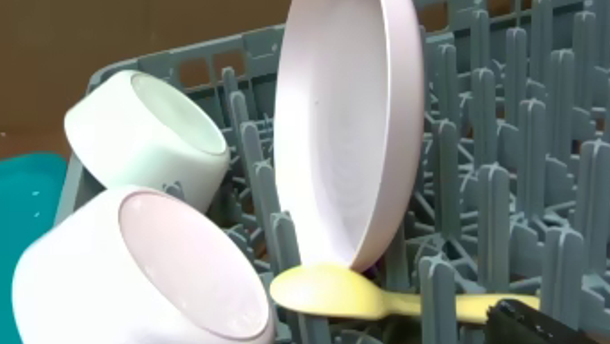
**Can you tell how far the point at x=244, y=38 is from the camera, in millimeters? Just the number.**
502

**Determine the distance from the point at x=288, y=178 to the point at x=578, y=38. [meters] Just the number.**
0.305

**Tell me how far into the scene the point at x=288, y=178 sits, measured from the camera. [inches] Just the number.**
14.4

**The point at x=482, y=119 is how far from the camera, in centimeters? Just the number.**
44.3

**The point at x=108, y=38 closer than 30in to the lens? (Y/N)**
Y

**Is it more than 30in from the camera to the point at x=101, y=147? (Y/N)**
N

